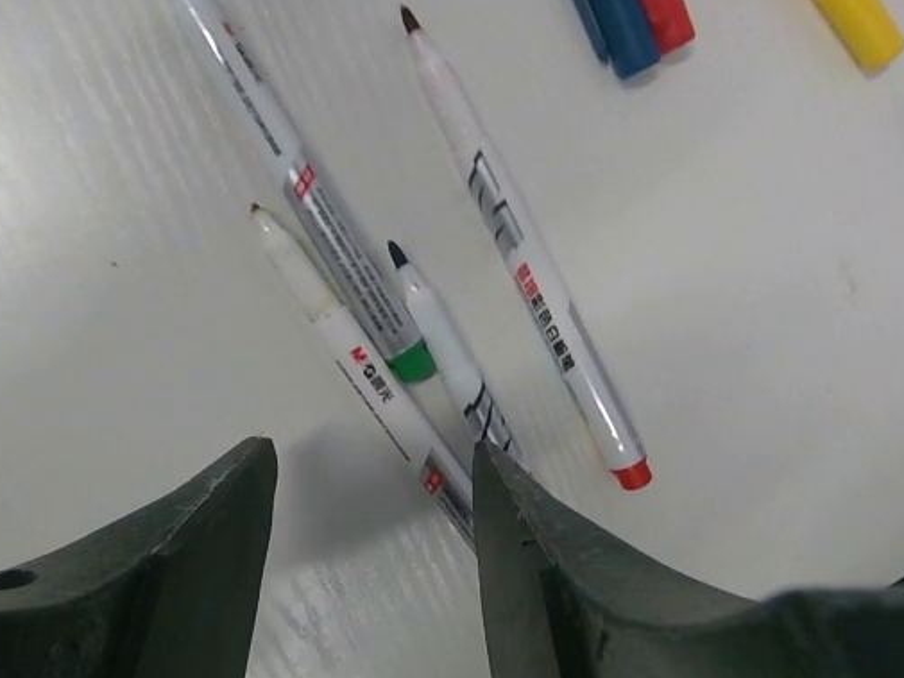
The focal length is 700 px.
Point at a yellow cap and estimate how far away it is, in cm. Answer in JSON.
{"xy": [854, 18], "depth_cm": 18.9}
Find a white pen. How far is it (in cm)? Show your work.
Position in the image: (503, 211)
Edges: (403, 10), (641, 487)
Size in the image = √((641 - 403)² + (487 - 10)²) = 533 px
True size ≈ 13.4 cm
Depth = focal length · true size / size in the image = 700 · 13.4 / 533 = 17.6 cm
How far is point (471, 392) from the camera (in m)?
0.176
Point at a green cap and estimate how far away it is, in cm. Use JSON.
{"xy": [412, 364], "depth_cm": 17.2}
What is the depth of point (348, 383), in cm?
17.3
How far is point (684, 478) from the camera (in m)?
0.198
